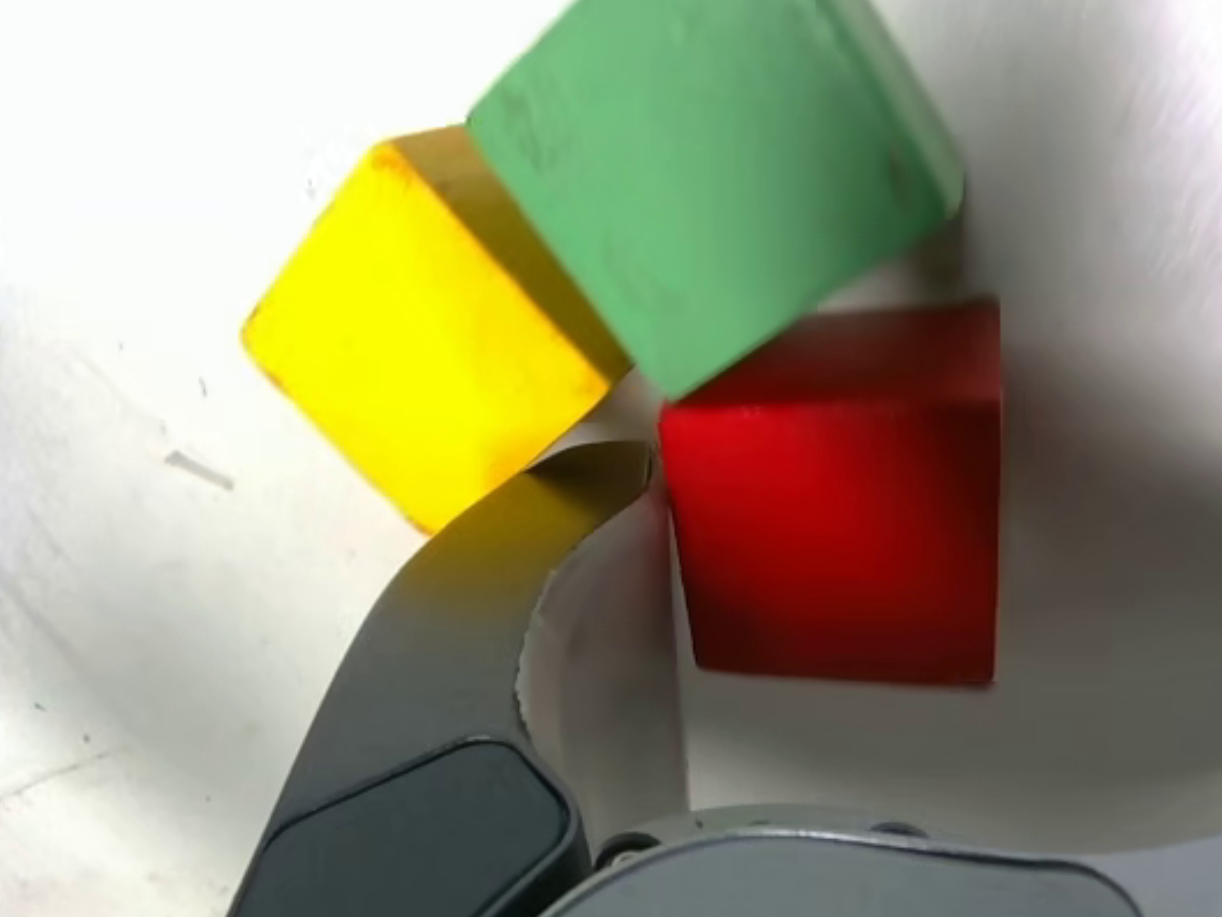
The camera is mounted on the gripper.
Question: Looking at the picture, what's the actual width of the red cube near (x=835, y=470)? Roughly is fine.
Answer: 40 mm

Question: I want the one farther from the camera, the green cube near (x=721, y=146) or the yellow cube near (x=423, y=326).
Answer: the yellow cube

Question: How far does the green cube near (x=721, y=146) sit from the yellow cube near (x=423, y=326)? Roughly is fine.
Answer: 44 mm

